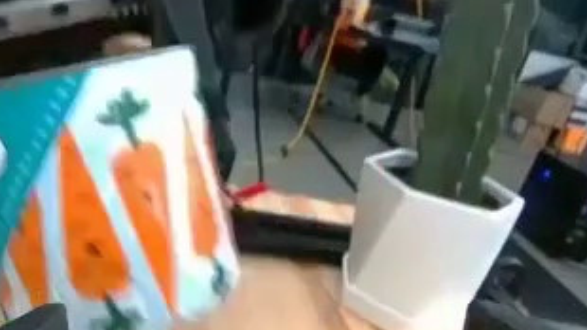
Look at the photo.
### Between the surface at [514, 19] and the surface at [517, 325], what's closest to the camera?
surface at [517, 325]

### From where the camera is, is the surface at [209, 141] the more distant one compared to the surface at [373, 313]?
no

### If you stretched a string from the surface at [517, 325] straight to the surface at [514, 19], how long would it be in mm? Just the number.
451

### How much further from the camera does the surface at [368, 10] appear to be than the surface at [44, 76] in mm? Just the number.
4877

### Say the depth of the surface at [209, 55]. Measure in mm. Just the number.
157

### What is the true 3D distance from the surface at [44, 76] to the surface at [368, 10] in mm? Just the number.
5044

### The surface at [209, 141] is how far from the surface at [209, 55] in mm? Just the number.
29

